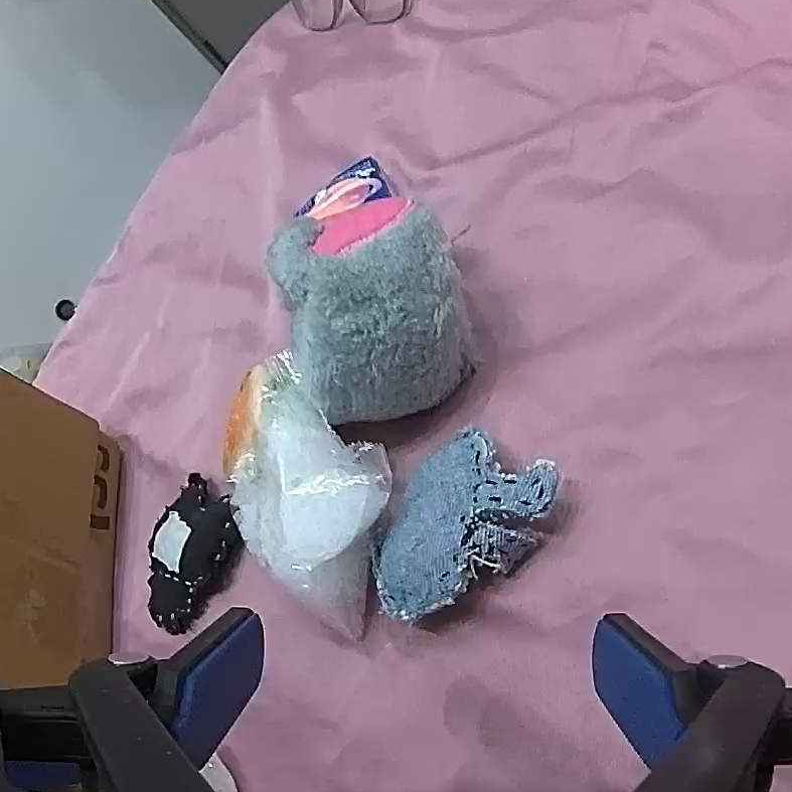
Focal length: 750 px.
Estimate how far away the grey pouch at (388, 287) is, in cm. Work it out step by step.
Real size ≈ 5.8 cm
Opposite edges: (290, 319), (457, 265)
Size in the image = sqrt((457 - 290)^2 + (319 - 265)^2) = 176 px
Distance = focal length * real size / size in the image = 750 * 5.8 / 176 = 24.7 cm
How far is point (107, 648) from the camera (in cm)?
32.2
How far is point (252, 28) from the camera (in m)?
1.366
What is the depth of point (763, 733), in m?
0.073
